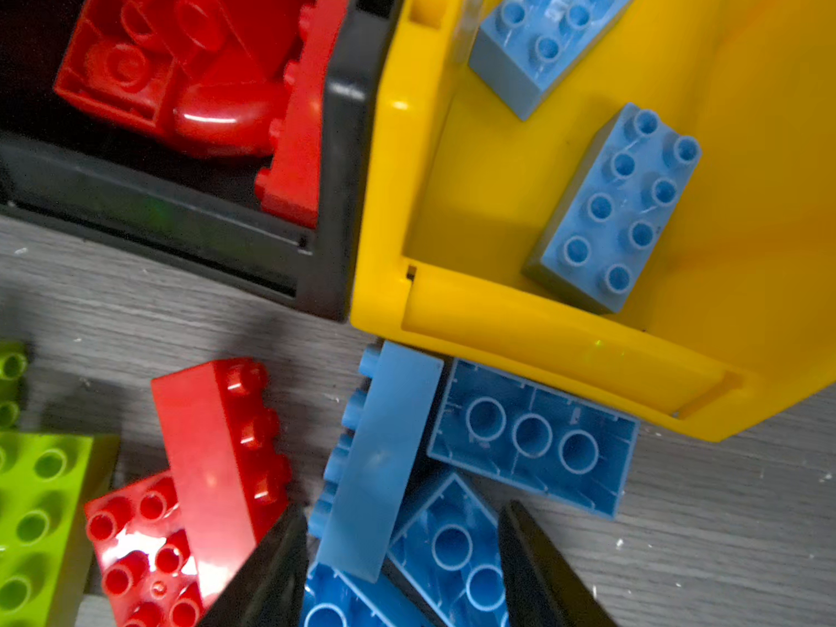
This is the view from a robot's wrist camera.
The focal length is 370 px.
Operator: After turning this image 90 degrees to the right, is the blue brick at (x=589, y=255) in the top or bottom half?
Robot: Bottom
Operator: Which side edge of the frame is the blue brick at (x=589, y=255) farthest from: left or right?
Robot: Left
Operator: To centre the yellow bin at (x=802, y=269) in the shot, which way should the camera pan, right or left?
Robot: Right
